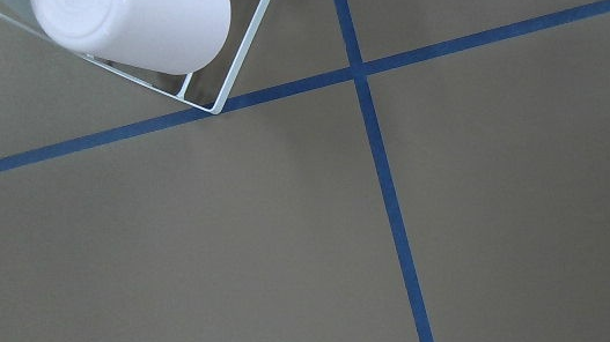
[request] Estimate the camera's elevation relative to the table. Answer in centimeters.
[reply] about 39.8 cm
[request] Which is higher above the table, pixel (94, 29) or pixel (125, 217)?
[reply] pixel (94, 29)
